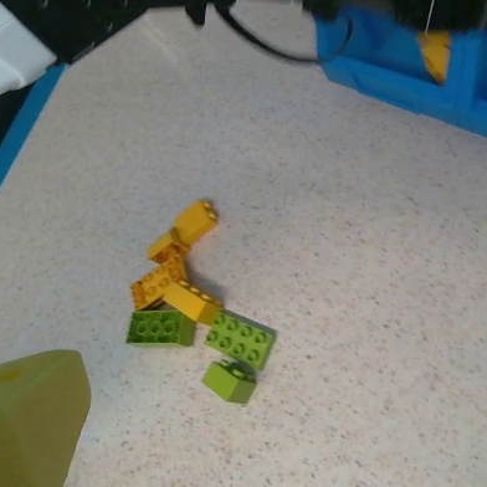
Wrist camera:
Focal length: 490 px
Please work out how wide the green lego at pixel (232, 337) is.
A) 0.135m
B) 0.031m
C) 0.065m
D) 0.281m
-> B) 0.031m
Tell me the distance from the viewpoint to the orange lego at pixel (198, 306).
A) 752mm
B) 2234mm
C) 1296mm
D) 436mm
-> D) 436mm
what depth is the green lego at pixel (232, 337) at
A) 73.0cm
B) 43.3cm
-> B) 43.3cm
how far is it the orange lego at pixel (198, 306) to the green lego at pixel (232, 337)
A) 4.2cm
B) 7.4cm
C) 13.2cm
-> A) 4.2cm
